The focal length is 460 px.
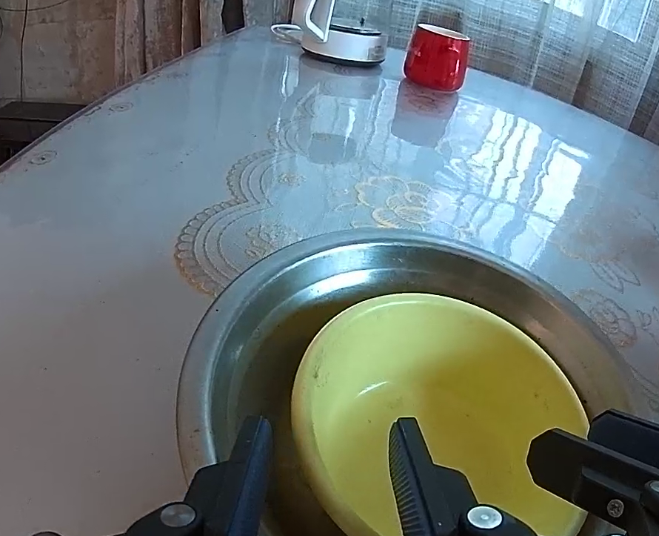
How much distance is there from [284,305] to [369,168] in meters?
0.23

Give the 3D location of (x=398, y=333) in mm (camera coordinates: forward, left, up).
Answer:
(182, -28, -26)

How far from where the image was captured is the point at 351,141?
411 millimetres

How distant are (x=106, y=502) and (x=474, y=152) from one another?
17.40 inches

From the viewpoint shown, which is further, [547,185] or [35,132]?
[35,132]

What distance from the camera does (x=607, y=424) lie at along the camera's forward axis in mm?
133

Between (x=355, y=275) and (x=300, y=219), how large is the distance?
114 mm

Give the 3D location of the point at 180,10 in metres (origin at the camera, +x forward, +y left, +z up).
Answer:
(1.013, 0.386, 0.686)

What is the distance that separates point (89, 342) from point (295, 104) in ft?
1.16

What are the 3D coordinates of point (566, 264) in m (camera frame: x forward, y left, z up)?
(0.316, -0.182, 0.006)

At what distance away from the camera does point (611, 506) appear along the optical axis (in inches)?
3.44

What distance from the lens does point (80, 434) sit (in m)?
0.16

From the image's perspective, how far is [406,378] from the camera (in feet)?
0.62

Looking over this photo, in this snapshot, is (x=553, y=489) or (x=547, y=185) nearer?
(x=553, y=489)

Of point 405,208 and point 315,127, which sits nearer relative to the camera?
point 405,208

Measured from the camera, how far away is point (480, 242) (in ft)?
1.03

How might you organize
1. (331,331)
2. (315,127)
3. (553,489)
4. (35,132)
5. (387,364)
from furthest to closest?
(35,132), (315,127), (387,364), (331,331), (553,489)

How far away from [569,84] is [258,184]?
1.03 meters

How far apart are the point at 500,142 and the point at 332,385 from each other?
0.43 meters

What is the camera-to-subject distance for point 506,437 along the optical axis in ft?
0.57

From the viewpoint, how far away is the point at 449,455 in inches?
6.79

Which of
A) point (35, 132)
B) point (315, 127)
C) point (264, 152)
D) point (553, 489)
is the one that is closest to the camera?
point (553, 489)

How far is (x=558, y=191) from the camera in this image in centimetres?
42.3
